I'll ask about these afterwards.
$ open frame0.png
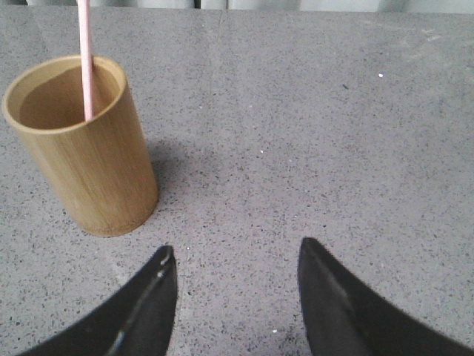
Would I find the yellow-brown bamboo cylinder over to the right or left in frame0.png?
left
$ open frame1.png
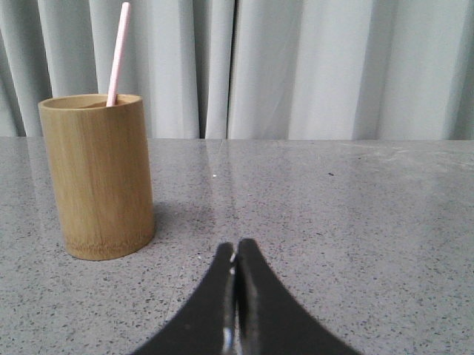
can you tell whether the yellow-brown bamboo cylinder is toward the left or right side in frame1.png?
left
